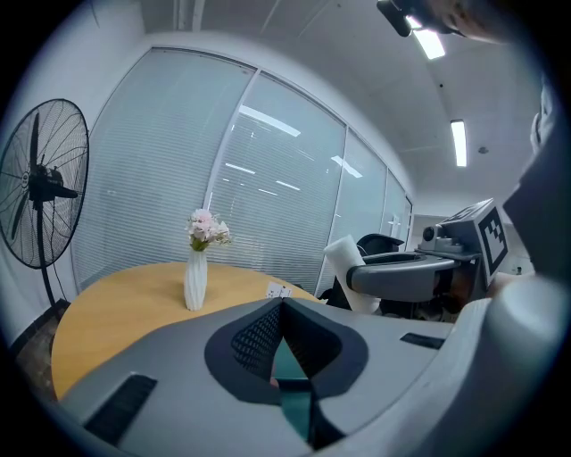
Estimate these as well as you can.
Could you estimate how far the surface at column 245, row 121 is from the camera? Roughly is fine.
about 80cm

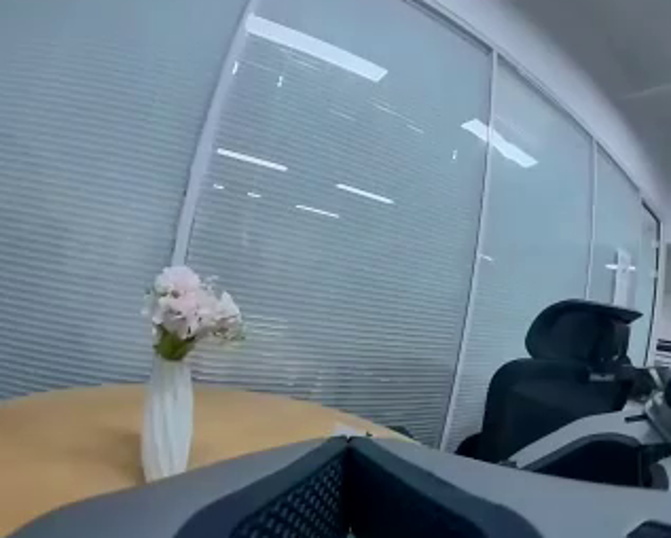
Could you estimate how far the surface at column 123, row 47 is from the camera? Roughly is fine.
about 74cm

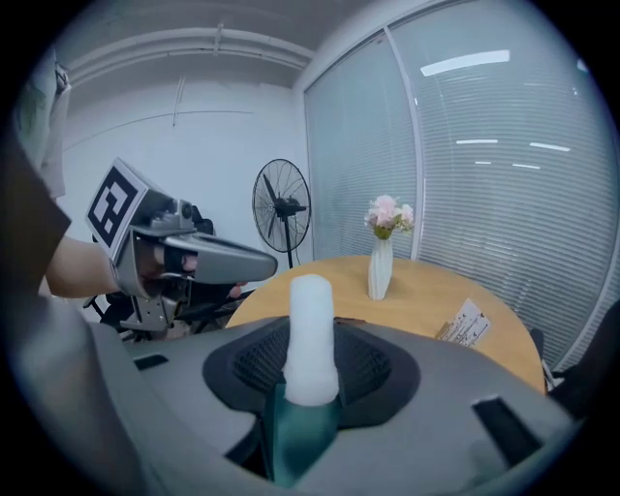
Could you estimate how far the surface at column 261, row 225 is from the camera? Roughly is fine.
about 146cm

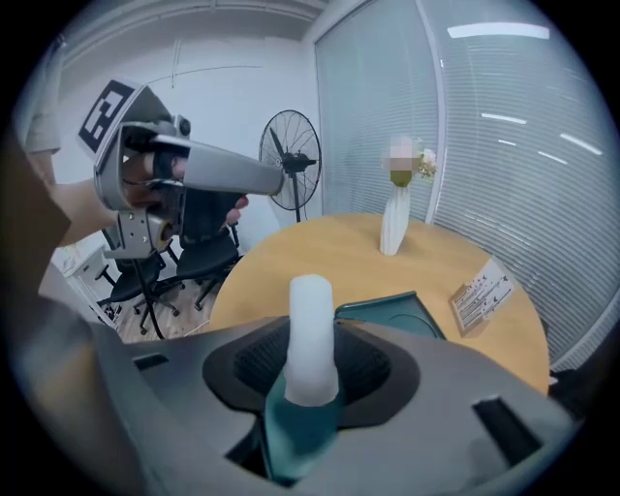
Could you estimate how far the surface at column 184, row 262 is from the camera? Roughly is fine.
about 102cm

